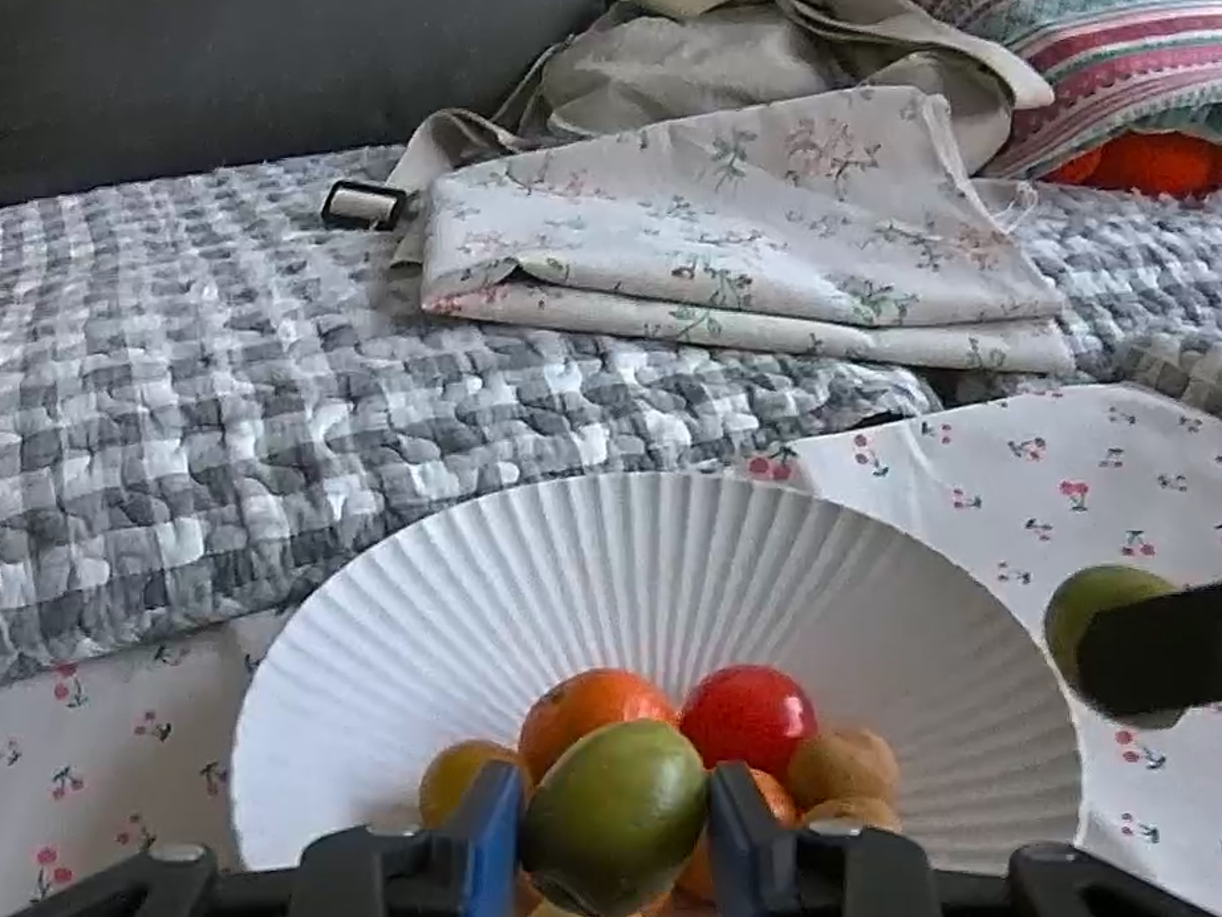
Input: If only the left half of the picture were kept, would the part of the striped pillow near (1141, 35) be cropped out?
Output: yes
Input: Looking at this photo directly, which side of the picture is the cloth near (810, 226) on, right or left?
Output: right
